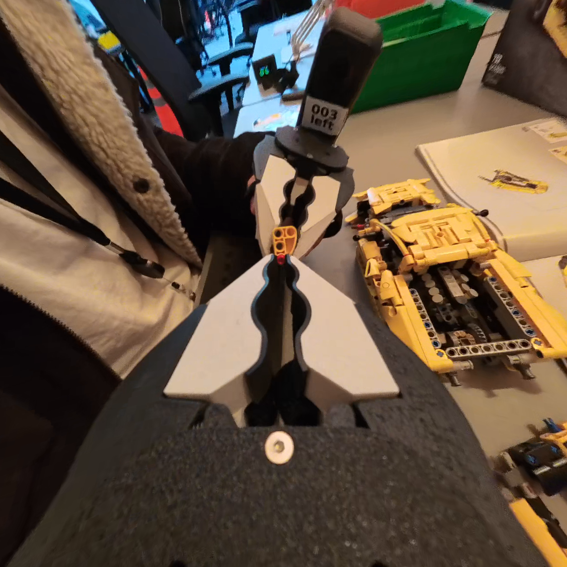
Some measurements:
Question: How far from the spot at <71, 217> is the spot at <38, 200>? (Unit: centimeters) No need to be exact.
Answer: 2 cm

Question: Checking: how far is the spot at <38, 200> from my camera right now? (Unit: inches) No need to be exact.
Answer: 7 in

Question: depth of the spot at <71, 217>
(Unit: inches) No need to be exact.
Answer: 8 in

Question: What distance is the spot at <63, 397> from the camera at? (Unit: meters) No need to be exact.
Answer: 0.17 m

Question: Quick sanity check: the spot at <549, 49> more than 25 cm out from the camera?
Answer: Yes

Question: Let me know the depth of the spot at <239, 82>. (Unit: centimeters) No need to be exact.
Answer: 84 cm

